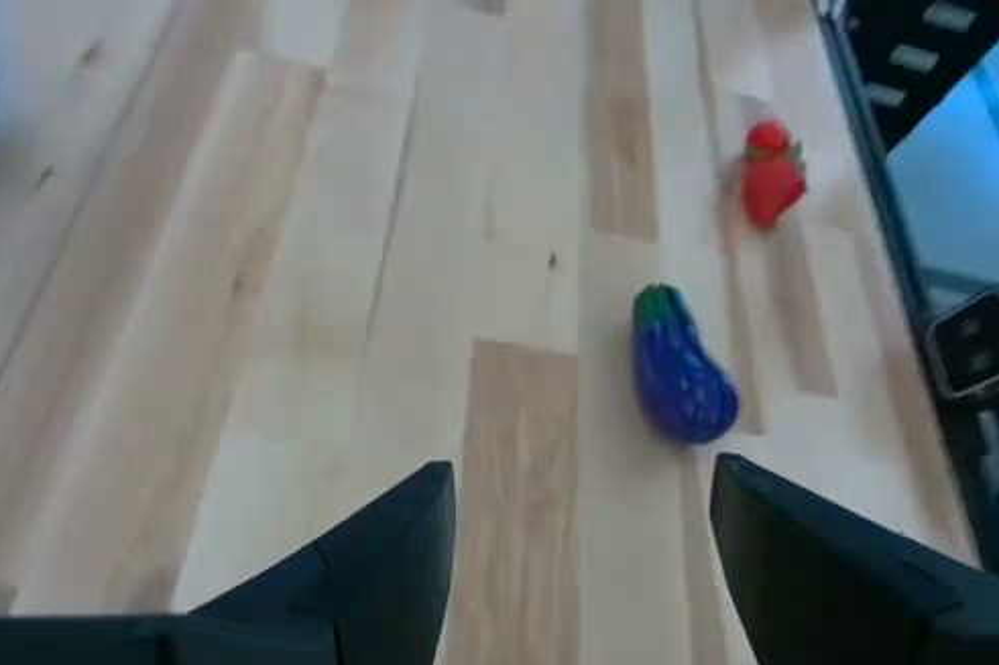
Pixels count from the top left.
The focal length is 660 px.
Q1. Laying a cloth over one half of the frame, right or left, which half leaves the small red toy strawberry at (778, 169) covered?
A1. right

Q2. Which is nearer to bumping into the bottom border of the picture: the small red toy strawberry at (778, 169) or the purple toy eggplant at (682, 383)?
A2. the purple toy eggplant

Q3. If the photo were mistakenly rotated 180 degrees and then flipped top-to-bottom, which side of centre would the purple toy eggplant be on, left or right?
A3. left

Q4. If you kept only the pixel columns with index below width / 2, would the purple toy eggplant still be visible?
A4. no

